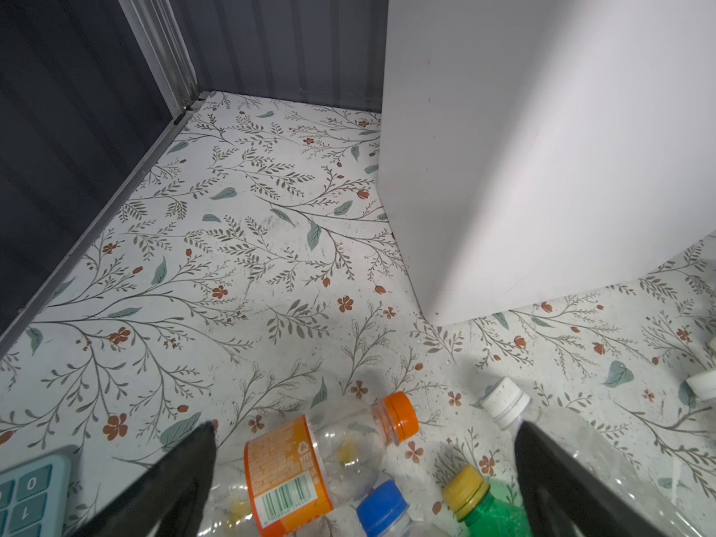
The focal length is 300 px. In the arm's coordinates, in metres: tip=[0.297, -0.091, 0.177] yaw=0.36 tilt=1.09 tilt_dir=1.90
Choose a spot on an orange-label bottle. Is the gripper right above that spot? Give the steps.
Orange-label bottle: pixel (305, 464)
Where the gripper would land: (352, 473)
Offset right in the image ≈ -0.028 m
Offset up in the image ≈ 0.003 m
Image right, in the arm's axes = (cos(yaw), sin(yaw)) = (cos(0.36), sin(0.36)) = (0.936, 0.352)
Image up, in the arm's axes = (-sin(yaw), cos(yaw)) = (-0.352, 0.936)
Move = offset right * image right + offset up * image up = -0.028 * (0.936, 0.352) + 0.003 * (-0.352, 0.936) = (-0.027, -0.007) m
Target = tip + move = (0.297, -0.091) + (-0.027, -0.007) = (0.270, -0.098) m
Length of the move = sqrt((-0.027)^2 + (-0.007)^2) = 0.028 m
Lined up (within 0.02 m)? 0.028 >= 0.02, so no
